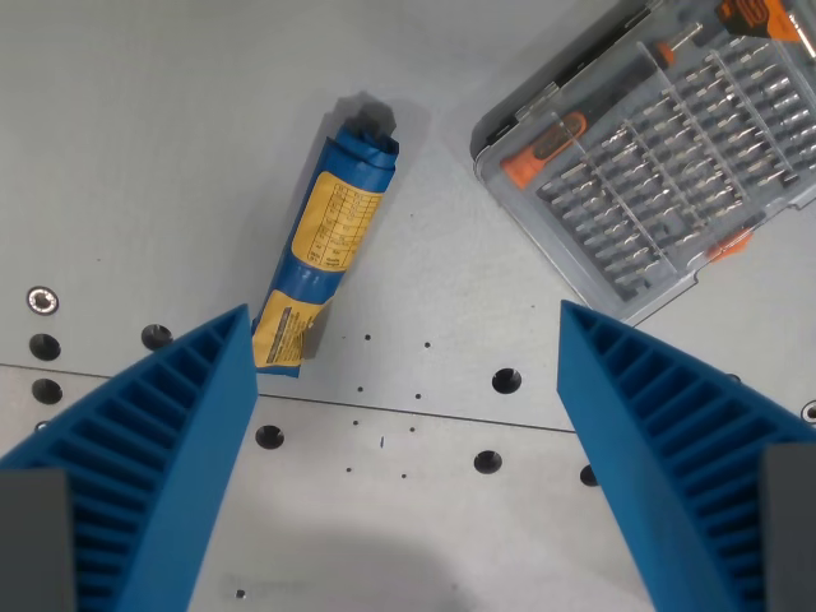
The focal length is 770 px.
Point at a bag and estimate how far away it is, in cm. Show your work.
Location: (325, 242)
Opposite edges: (288, 238), (350, 265)
Apparent size = √((350 - 288)² + (265 - 238)²) = 68 px
Physical size ≈ 3.5 cm
Depth = focal length × physical size / apparent size = 770 × 3.5 / 68 = 39.6 cm
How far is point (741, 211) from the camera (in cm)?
41.7
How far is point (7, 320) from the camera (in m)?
0.454
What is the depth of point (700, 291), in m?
0.451
